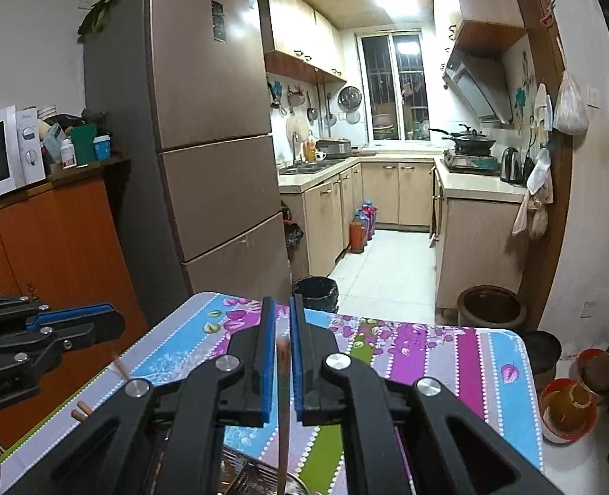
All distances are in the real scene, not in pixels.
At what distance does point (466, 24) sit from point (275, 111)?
1.739m

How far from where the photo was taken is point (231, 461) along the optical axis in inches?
8.70

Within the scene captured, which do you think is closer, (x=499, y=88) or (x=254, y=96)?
(x=254, y=96)

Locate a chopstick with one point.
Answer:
(282, 421)

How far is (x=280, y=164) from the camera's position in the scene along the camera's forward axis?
2434 millimetres

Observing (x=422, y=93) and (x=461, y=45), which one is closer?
(x=461, y=45)

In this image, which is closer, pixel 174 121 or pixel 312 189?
pixel 174 121

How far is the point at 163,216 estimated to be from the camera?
0.815 m

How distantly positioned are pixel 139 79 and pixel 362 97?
282.8 cm

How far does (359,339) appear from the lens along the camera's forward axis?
52.2 centimetres

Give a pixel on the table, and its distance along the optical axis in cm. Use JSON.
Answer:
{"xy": [447, 359], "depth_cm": 43.8}

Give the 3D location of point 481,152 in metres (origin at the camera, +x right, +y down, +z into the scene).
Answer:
(1.234, -0.633, 1.651)

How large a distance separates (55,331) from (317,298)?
1.448 m

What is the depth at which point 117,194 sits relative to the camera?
926mm

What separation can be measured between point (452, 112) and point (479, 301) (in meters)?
2.228

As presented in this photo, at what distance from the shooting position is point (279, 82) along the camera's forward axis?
2299mm

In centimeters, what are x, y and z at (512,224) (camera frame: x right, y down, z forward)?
(107.7, -10.4, 121.6)

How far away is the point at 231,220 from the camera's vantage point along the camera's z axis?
1.000 m

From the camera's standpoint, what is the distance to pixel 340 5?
78.27 inches

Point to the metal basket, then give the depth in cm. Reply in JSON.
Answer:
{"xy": [253, 478], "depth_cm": 22.1}
